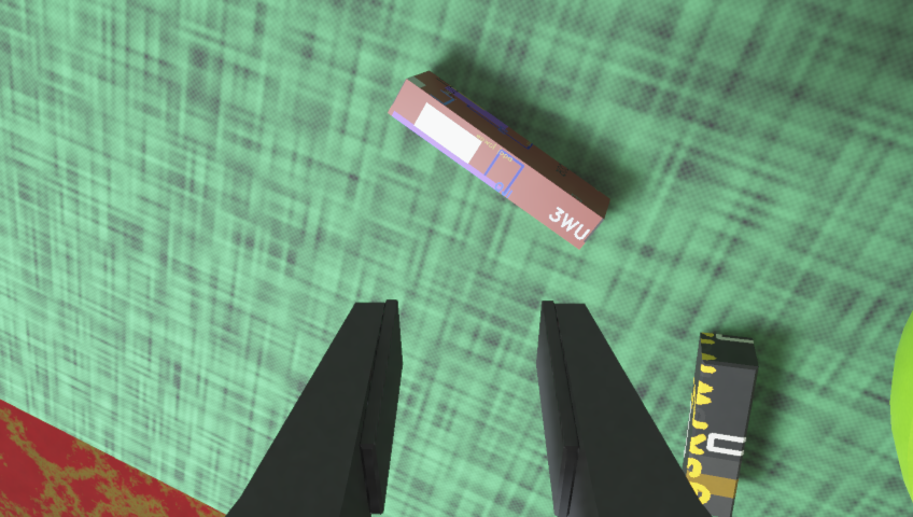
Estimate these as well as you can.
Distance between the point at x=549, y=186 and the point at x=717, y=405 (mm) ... 81 millimetres
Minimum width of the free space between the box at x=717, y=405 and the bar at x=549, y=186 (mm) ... 48 millimetres
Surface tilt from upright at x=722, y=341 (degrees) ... 0 deg
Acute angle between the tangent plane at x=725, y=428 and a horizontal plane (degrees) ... 0 deg
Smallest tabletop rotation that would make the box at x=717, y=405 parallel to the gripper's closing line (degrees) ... 88 deg
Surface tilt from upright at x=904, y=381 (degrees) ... 5 deg
